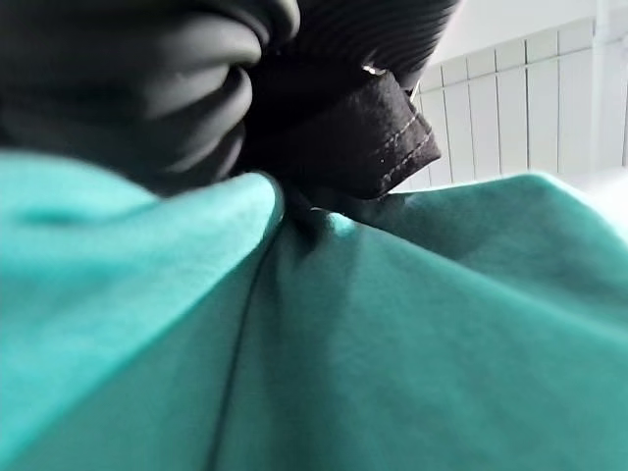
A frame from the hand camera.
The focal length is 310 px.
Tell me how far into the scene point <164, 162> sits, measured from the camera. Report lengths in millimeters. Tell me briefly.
Measured from the camera, point <164, 162> is 63 millimeters away.

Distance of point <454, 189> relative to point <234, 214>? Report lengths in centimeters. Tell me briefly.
The vector from point <234, 214> to point <454, 189> has a length of 5 centimeters.

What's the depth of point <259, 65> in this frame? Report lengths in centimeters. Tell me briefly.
The camera is separated from point <259, 65> by 8 centimeters.

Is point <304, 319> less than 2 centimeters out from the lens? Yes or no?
no

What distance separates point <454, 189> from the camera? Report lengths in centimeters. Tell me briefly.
The depth of point <454, 189> is 8 centimeters.

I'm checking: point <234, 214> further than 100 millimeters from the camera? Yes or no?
no

